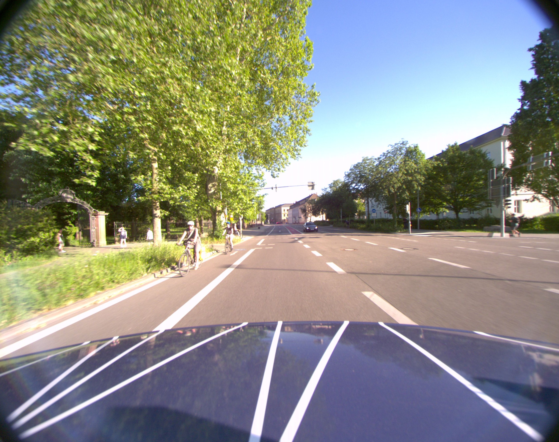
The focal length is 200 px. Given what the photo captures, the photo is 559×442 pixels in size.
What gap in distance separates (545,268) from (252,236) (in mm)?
23770

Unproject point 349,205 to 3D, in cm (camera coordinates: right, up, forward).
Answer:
(1358, 358, 3894)

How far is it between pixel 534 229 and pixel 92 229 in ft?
140

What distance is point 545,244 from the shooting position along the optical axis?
1195 cm

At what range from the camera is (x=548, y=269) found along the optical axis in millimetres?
6144

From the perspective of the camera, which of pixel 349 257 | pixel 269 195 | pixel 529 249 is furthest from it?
pixel 269 195

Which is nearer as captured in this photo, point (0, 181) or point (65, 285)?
point (65, 285)

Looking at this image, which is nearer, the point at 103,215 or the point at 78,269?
the point at 78,269

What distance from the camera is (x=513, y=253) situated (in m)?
9.01

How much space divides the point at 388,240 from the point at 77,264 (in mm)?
17657

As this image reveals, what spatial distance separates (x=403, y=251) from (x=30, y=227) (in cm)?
2092

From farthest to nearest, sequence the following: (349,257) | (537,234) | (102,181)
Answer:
(102,181)
(537,234)
(349,257)

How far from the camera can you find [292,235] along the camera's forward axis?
2425cm

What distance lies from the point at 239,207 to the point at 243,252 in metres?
6.52

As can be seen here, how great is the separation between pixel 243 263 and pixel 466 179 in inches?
1112

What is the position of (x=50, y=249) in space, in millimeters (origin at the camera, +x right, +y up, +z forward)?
(-14292, -1623, 12171)

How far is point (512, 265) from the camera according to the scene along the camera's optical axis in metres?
6.80

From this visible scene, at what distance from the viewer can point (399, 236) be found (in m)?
19.1

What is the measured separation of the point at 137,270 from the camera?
21.8 ft

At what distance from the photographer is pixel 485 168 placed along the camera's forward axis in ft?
75.4

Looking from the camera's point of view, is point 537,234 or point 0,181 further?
point 0,181

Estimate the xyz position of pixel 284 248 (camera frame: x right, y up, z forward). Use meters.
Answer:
(0.29, -1.64, 13.00)

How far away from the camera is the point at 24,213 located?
11818 millimetres
